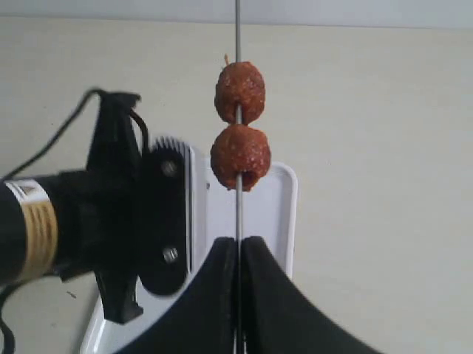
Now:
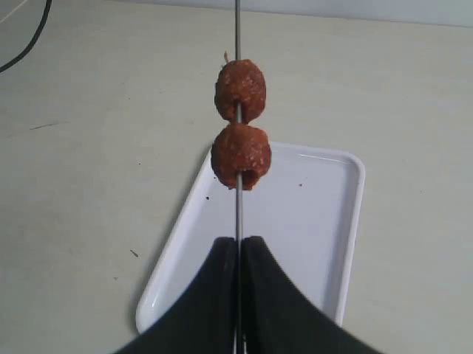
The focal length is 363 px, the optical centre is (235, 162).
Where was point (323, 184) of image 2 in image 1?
[260, 197]
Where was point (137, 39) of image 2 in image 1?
[56, 59]
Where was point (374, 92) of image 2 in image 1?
[300, 99]
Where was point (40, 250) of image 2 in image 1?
out of view
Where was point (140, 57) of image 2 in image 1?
[61, 78]
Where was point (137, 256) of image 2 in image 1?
[74, 297]
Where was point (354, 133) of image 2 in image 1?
[285, 141]
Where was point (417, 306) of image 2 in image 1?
[356, 308]
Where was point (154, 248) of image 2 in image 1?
[92, 286]
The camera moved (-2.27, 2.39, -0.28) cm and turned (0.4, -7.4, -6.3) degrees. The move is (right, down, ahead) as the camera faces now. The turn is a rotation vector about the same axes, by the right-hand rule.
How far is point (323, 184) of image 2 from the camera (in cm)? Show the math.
Same point in image 1: (260, 197)
Lens distortion: small
Corrected for the turn = (260, 197) rotated by (-0.4, 7.4, 6.3) degrees = (303, 205)
Disparity in y = 205 - 184 = 21 px
Pixels from centre = 205 - 162 = 43 px
Depth = (focal length * move down - pixels from centre * move ahead) / disparity = (363 * 2.39 - 43 * (-0.28)) / 21 = (867.57 - (-12.04)) / 21 = 879.61 / 21 = 41.9 cm
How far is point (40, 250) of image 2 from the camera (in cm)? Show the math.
Same point in image 1: out of view, so can't triangulate
Estimated depth: about 43.8 cm
